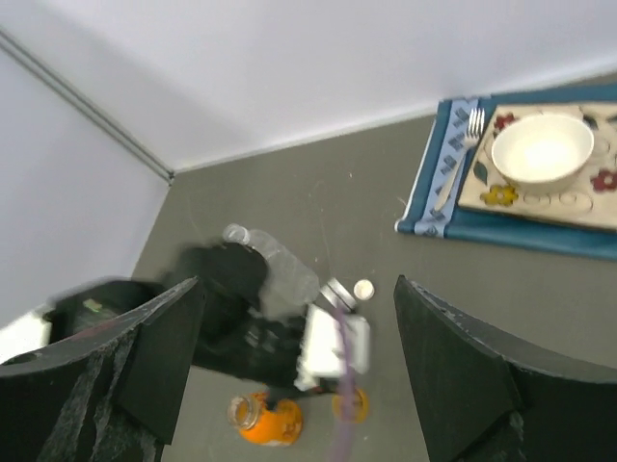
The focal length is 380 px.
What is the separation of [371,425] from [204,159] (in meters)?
0.800

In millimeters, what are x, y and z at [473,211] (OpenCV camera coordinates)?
(250, -35, 568)

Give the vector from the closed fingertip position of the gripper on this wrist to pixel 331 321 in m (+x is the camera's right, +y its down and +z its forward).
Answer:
(0.021, 0.046, 0.134)

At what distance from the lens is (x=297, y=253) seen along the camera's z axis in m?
0.704

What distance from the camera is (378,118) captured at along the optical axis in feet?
2.591

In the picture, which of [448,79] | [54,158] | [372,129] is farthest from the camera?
[54,158]

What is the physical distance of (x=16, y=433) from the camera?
55 mm

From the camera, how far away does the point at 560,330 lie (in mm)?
444

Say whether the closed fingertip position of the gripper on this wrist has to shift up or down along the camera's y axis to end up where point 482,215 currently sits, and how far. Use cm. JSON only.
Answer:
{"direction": "up", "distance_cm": 4.9}

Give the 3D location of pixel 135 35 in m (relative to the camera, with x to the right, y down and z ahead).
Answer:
(-0.340, -0.392, 0.734)

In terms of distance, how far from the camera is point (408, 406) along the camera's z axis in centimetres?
48.2

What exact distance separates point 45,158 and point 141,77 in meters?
0.286

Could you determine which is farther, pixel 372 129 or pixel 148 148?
pixel 148 148

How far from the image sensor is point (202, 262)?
267 mm

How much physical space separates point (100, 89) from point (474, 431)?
103.3 centimetres

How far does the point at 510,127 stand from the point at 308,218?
1.219ft

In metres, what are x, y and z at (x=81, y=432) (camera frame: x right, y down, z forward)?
(-0.041, 0.035, 0.067)

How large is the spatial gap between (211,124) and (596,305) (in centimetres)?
82.8

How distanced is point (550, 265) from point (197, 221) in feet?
2.367

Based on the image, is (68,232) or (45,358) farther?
(68,232)

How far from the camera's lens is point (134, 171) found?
3.416 ft

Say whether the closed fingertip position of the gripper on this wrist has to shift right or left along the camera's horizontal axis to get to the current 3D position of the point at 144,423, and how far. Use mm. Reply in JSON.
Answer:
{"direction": "left", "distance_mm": 37}

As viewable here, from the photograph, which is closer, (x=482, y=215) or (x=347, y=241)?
(x=482, y=215)

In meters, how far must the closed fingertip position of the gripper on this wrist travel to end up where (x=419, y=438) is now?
0.410

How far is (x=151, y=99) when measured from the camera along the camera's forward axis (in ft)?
2.895

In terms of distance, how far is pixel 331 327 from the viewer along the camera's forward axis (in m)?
0.281

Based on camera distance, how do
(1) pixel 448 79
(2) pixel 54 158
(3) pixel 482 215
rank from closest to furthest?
(3) pixel 482 215 → (1) pixel 448 79 → (2) pixel 54 158
